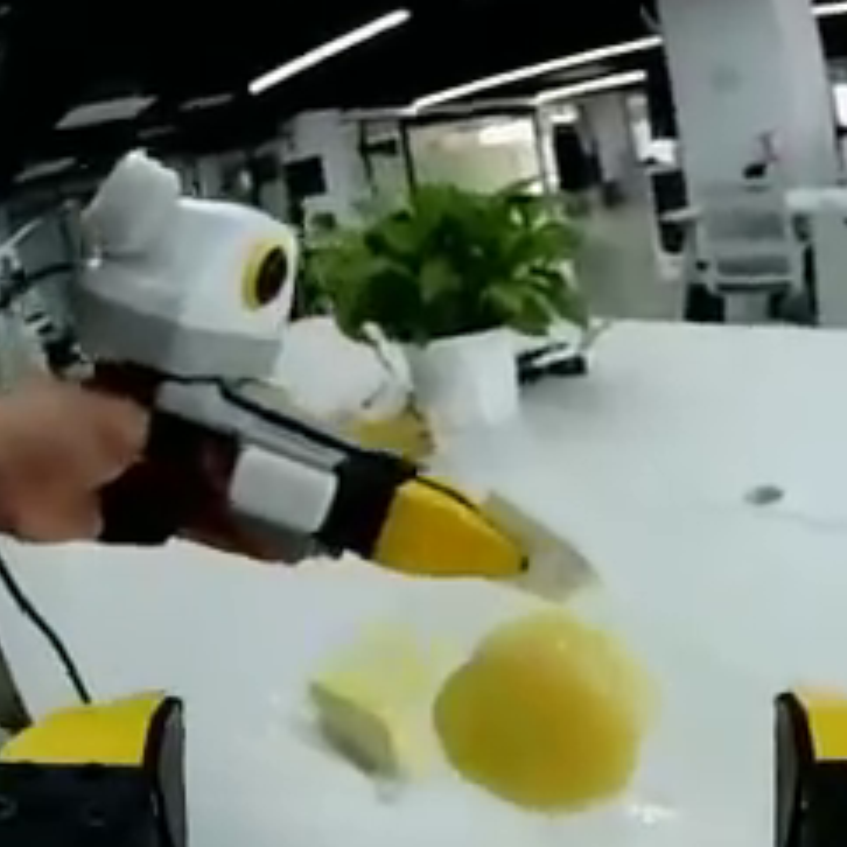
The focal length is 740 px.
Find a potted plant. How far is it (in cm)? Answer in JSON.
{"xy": [460, 271], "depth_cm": 89.8}
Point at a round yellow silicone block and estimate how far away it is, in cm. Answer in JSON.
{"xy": [547, 715], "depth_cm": 23.0}
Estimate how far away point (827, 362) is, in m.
0.980
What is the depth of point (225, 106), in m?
5.428
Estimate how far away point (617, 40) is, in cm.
550.5
